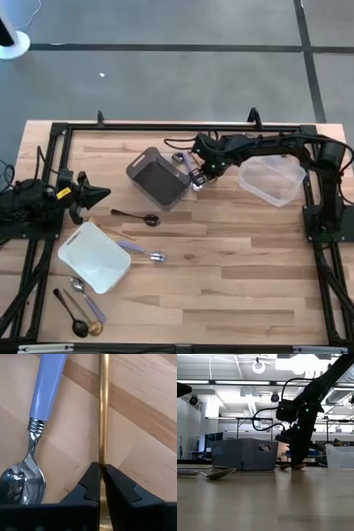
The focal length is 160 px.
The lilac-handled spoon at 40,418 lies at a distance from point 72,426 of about 2.1 centimetres.
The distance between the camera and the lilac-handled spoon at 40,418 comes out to 10.1 centimetres.
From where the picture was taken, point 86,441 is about 10.9 centimetres away.
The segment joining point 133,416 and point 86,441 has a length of 3.5 centimetres.
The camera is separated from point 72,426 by 10.9 centimetres.
